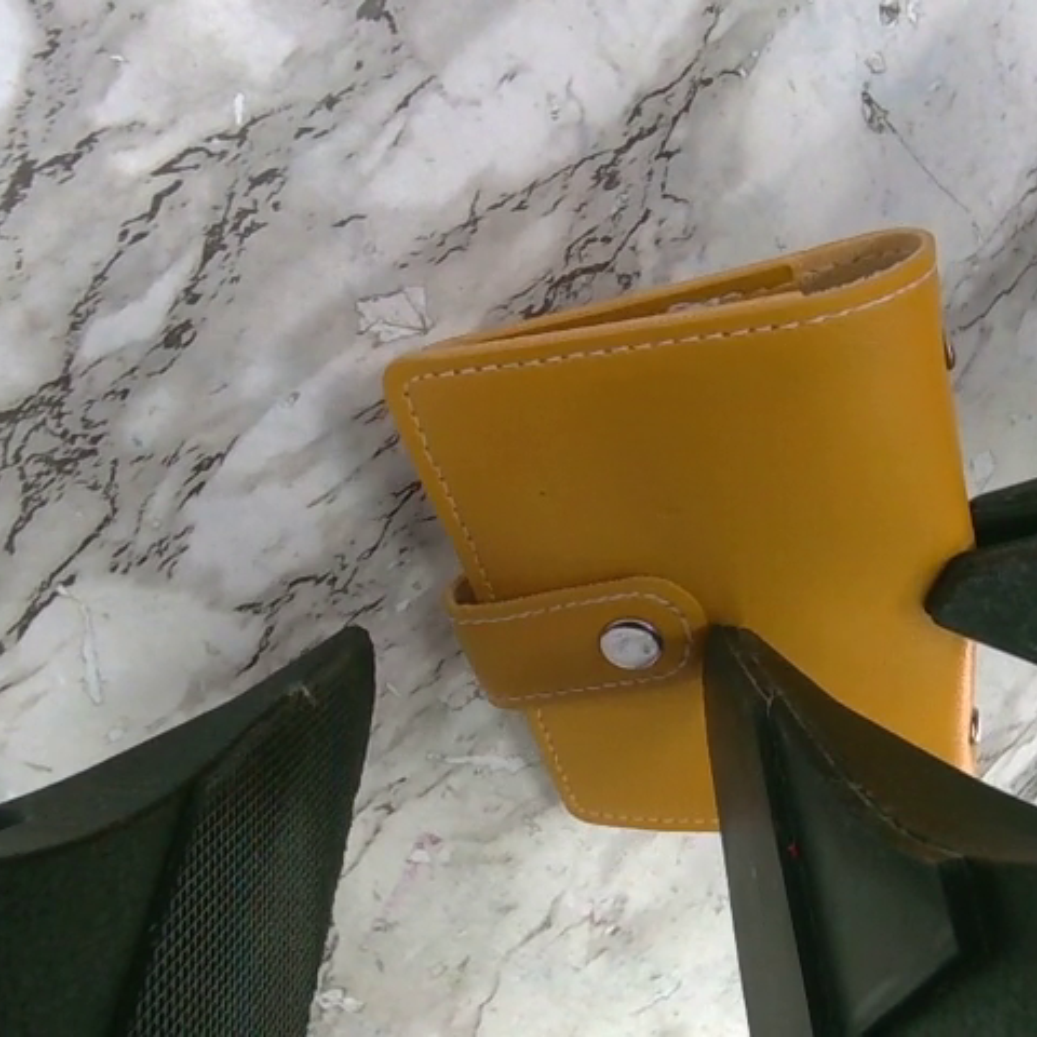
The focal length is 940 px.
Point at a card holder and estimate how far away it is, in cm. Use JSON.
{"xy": [679, 443], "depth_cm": 12.6}
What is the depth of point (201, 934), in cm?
7.9
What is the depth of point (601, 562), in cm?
14.0
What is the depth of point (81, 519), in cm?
13.6
